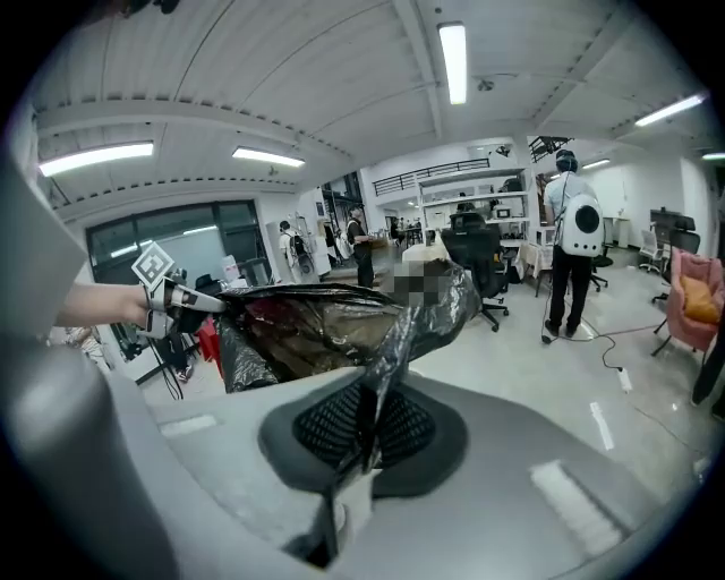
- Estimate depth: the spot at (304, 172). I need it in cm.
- 353.5 centimetres.
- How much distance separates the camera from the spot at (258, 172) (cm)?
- About 284.5 centimetres.
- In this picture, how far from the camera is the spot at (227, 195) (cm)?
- I'd estimate 275.8 centimetres.
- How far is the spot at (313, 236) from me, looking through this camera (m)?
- The camera is 4.227 metres from the spot at (313, 236).
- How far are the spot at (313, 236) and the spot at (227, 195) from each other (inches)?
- That's roughly 87.1 inches.
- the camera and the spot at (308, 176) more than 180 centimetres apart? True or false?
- true
